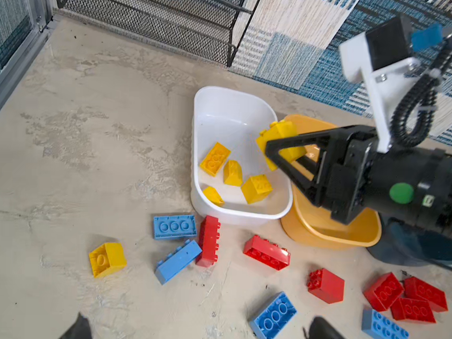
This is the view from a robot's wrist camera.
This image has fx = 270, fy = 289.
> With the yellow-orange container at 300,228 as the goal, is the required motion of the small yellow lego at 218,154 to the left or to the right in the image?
Right.
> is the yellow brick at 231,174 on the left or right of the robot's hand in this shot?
Right.
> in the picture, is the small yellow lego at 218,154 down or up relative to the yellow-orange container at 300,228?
Up.
